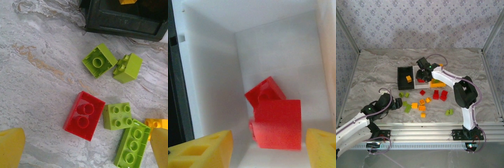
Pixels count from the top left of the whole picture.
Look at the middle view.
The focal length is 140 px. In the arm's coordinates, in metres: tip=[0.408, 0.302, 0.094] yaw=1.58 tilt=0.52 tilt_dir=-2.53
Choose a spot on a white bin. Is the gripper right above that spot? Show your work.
White bin: at (208, 87)
Spot straight below the gripper: (287, 112)
Error right in the image ≈ -0.055 m
Error up in the image ≈ 0.034 m
Image right, in the arm's axes = (cos(yaw), sin(yaw)) = (cos(1.58), sin(1.58)) = (-0.009, 1.000)
Image up, in the arm's axes = (-sin(yaw), cos(yaw)) = (-1.000, -0.009)
Move = error right × image right + error up × image up = -0.055 × (-0.009, 1.000) + 0.034 × (-1.000, -0.009) = (-0.034, -0.055) m
Goal = tip + move = (0.408, 0.302) + (-0.034, -0.055) = (0.374, 0.247) m
Length of the move = √((-0.034)² + (-0.055)²) = 0.065 m
Lined up (within 0.02 m)? 0.065 ≥ 0.02, so no
